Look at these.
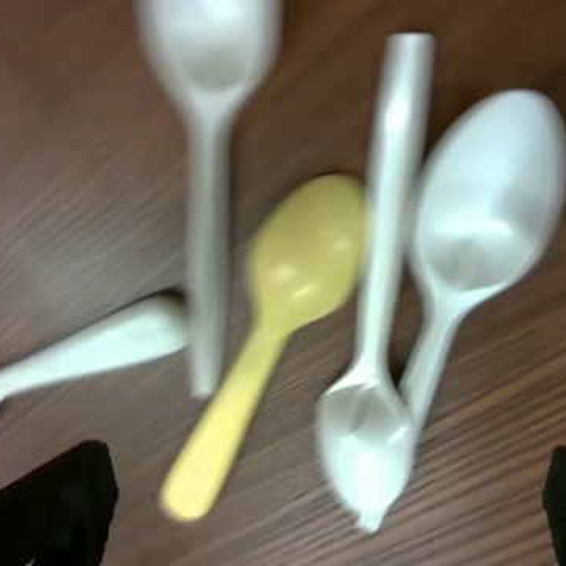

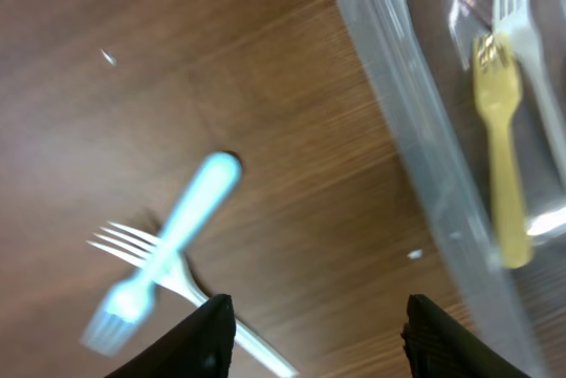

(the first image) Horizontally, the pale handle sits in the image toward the left.
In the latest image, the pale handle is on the right.
